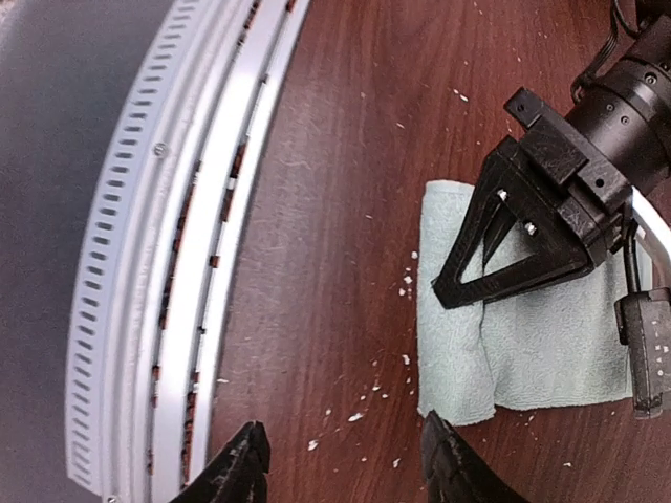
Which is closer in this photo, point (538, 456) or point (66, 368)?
point (538, 456)

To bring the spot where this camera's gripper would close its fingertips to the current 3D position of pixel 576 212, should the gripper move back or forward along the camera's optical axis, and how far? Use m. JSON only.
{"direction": "forward", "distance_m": 0.020}

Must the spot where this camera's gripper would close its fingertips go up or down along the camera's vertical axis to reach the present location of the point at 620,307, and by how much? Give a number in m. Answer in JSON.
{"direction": "up", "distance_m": 0.030}

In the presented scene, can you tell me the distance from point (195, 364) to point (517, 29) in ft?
1.14

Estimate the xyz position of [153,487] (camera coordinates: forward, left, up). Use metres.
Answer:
(0.196, 0.138, -0.175)

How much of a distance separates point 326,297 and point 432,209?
0.08 m

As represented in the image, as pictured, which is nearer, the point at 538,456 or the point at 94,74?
the point at 538,456

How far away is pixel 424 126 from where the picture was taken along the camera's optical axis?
0.22 meters

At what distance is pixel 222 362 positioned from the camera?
207 millimetres

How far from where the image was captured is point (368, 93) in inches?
8.86

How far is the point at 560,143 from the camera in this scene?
11.0 centimetres

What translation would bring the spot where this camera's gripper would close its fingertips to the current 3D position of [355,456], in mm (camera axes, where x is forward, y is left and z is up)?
(102, -8, -73)

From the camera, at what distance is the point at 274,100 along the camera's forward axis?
22.9cm

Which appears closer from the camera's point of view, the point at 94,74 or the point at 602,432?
the point at 602,432

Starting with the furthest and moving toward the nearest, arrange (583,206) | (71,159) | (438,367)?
(71,159), (438,367), (583,206)

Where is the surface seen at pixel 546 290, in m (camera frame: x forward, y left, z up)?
(0.184, -0.121, -0.024)

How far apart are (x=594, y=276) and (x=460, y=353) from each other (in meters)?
0.10

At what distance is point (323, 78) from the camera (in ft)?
0.75

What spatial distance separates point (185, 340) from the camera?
0.21 m

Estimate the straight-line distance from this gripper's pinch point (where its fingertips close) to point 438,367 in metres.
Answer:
0.09

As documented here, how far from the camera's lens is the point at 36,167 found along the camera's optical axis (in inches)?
9.31

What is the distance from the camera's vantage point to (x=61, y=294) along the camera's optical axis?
0.22m

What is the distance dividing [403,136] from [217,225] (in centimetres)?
13.2

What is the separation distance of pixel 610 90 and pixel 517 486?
241 millimetres

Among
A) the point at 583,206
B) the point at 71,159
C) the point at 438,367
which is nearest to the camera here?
the point at 583,206

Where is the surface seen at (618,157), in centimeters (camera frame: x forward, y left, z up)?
(11.4, -11.6, 3.8)

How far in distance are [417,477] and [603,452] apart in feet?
0.47
